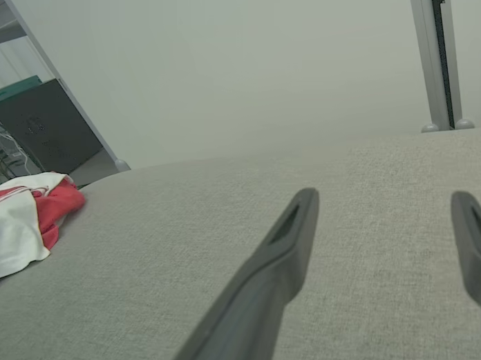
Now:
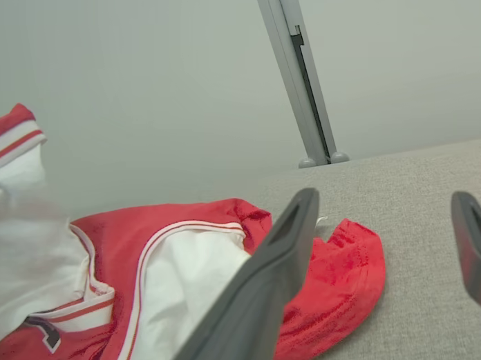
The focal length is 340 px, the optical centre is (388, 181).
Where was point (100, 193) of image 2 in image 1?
[241, 144]
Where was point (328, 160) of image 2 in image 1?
[452, 126]
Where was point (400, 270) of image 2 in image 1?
out of view
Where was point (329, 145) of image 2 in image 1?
[455, 111]
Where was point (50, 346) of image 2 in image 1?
hidden
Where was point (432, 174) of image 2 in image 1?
out of view
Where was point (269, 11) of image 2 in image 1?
out of view
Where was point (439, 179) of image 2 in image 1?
out of view
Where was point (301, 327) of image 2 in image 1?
out of view
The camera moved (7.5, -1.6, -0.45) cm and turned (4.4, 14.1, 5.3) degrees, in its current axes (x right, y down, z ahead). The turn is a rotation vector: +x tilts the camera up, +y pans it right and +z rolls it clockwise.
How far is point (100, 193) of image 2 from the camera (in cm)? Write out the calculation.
In image 1: (241, 144)
Lens distortion: too large to triangulate
Estimated depth ≈ 76.0 cm
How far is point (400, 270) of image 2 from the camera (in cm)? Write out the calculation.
In image 1: out of view, so can't triangulate
Estimated depth ≈ 24.0 cm
